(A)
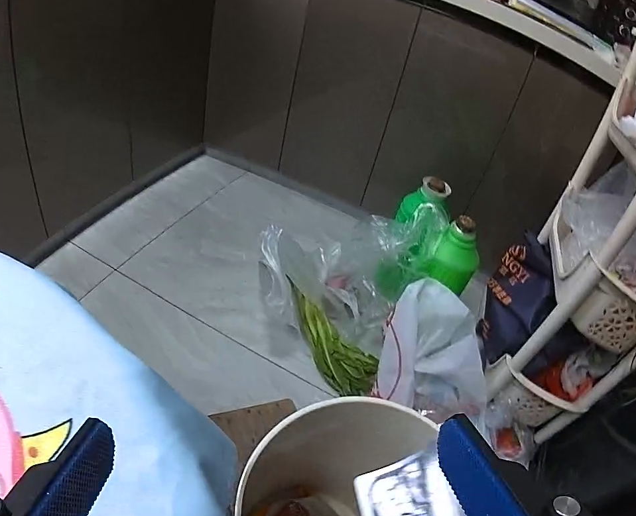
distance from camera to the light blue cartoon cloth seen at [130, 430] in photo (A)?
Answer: It's roughly 16.3 cm from the lens.
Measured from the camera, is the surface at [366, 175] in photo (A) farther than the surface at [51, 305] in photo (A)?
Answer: Yes.
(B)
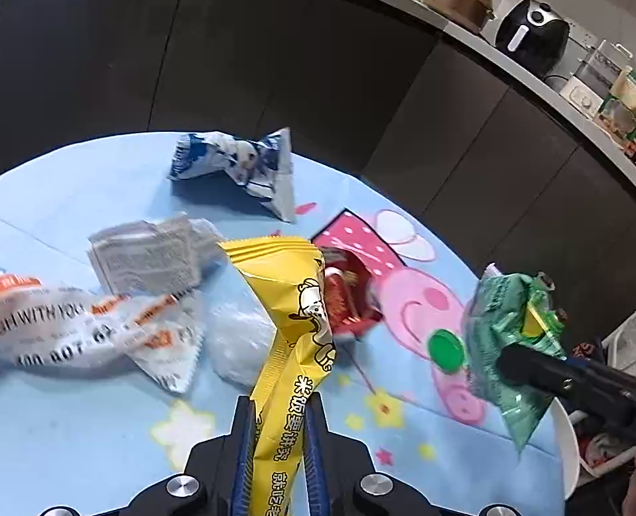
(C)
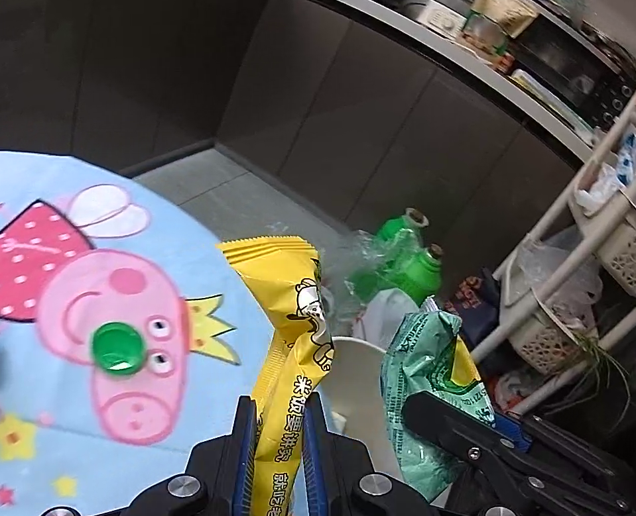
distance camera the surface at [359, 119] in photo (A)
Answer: 113.1 cm, roughly.
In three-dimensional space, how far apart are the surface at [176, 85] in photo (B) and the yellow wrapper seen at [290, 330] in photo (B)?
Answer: It's about 80.9 cm.
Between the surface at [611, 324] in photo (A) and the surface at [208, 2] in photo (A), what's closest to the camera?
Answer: That would be the surface at [611, 324] in photo (A).
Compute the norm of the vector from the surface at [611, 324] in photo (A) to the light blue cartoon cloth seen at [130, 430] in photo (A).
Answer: Straight line: 72.4 cm.
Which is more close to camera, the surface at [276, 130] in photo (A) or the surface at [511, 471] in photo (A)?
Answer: The closer one is the surface at [511, 471] in photo (A).
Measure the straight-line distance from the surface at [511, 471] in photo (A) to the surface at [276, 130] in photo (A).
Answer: That's roughly 129.0 cm.
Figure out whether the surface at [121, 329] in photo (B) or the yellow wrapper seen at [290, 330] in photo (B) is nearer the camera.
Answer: The yellow wrapper seen at [290, 330] in photo (B) is nearer.
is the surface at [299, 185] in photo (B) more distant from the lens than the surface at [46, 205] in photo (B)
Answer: Yes.
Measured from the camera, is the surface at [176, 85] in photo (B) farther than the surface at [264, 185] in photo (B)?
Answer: Yes.
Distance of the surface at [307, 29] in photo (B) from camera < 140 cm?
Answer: Yes.
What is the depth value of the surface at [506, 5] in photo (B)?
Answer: 153.5 cm, roughly.
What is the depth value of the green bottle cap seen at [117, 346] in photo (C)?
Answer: Maybe 23.8 cm.
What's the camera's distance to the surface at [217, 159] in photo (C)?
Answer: About 154.0 cm.
